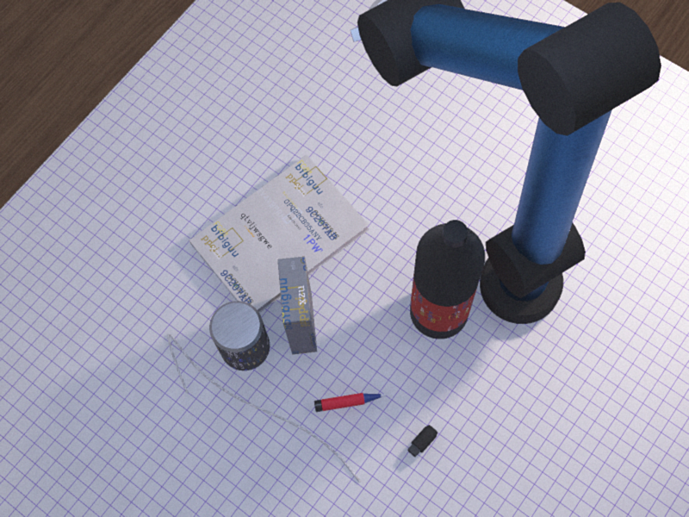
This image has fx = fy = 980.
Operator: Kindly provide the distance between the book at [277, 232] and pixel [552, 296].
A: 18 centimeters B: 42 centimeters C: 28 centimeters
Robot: B: 42 centimeters
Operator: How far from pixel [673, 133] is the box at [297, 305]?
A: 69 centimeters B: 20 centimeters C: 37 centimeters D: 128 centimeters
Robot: A: 69 centimeters
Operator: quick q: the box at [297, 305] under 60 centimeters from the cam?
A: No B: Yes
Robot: A: No
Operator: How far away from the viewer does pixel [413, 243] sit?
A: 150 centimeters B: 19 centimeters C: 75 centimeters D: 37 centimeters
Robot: A: 150 centimeters
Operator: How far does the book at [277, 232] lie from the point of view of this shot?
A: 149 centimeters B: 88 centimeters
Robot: A: 149 centimeters
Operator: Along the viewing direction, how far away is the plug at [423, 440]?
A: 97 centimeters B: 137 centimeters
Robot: B: 137 centimeters
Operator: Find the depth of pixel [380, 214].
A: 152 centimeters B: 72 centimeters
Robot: A: 152 centimeters
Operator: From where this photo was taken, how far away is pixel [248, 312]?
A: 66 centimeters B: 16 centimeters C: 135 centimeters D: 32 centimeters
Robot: C: 135 centimeters
